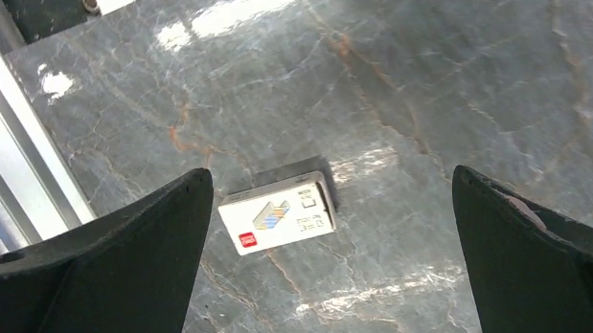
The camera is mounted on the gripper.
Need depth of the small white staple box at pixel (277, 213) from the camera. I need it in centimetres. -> About 21.4 centimetres.
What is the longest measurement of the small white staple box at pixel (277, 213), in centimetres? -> About 5.8 centimetres.
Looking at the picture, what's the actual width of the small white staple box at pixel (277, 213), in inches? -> About 1.3 inches.
